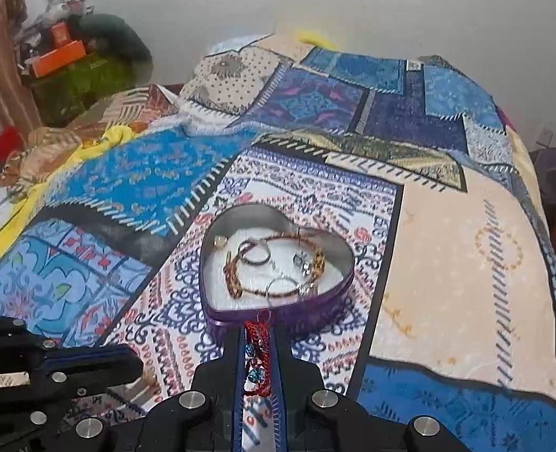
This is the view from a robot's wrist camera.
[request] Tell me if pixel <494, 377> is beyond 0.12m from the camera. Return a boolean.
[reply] true
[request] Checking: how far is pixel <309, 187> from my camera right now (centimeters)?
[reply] 31.2cm, roughly.
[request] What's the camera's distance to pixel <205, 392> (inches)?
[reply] I'd say 3.1in.
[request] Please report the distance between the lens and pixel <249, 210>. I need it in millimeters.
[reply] Pixel <249, 210> sits about 238mm away.
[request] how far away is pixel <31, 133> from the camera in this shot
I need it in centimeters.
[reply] About 90.3cm from the camera.
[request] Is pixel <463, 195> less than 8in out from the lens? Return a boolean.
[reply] false
